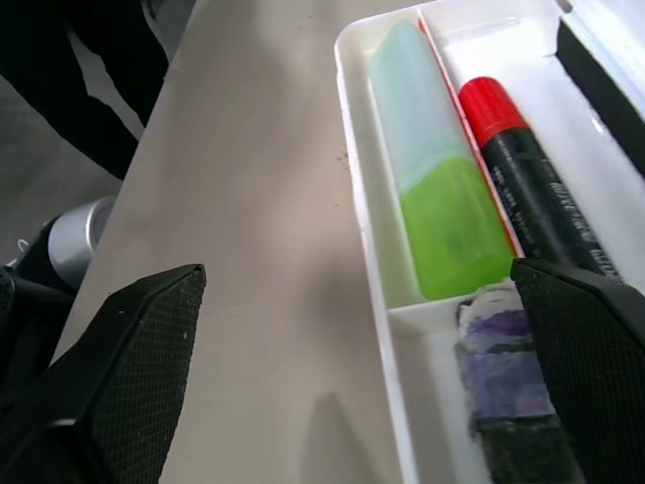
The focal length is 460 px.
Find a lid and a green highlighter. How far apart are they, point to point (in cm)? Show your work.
Lid: at (634, 16), depth ~ 12.2 cm
Green highlighter: at (460, 244), depth ~ 10.9 cm
Offset across the image ~ 8.1 cm
Depth offset = 12.2 - 10.9 = 1.3 cm
Distance = sqrt(offset across the image**2 + depth offset**2) = sqrt(8.1**2 + 1.3**2) = 8.2 cm
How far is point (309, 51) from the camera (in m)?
0.192
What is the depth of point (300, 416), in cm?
11.0
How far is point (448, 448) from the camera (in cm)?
9.5
